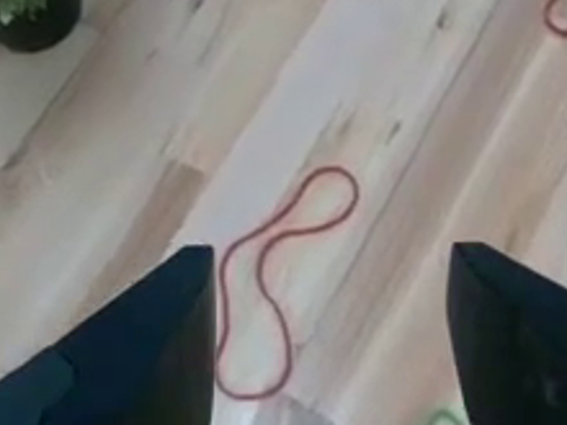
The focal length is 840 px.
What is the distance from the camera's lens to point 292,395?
431mm

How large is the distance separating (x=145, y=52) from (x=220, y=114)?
7.5 cm

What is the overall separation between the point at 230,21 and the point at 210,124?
76mm

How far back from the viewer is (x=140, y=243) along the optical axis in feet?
1.59

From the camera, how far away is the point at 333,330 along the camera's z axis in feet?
1.44

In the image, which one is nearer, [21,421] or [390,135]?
[21,421]

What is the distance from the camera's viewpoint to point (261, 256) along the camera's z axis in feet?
1.52

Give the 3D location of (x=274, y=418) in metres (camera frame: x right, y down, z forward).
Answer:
(-0.005, 0.102, 0.429)

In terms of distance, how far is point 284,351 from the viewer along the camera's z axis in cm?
44.1

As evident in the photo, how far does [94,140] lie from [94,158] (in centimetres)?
1.3

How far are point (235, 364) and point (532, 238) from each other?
0.17 metres

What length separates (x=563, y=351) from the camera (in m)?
0.08

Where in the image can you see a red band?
(261,276)

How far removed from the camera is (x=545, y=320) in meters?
0.08

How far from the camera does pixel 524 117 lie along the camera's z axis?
18.17 inches

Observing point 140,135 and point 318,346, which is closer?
point 318,346

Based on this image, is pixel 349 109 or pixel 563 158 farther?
pixel 349 109

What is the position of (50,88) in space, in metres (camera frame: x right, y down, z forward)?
(-0.155, -0.082, 0.543)
